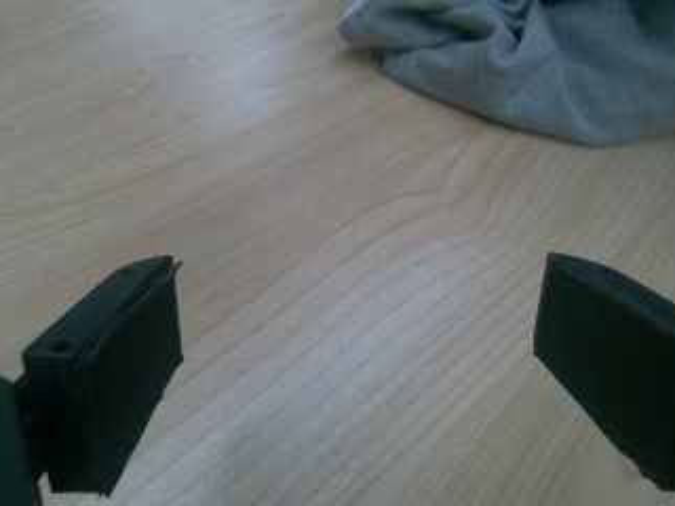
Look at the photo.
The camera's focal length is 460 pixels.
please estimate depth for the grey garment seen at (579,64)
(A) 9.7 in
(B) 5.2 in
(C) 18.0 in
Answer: A
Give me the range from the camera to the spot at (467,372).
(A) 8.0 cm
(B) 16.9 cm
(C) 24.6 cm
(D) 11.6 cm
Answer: B
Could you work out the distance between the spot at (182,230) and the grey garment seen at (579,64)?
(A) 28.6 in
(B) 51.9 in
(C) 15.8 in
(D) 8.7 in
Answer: D
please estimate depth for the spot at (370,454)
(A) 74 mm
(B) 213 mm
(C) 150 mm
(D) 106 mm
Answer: C
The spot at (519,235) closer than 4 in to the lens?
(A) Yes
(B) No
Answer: B
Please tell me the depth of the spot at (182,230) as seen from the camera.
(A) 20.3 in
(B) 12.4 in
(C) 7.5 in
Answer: C
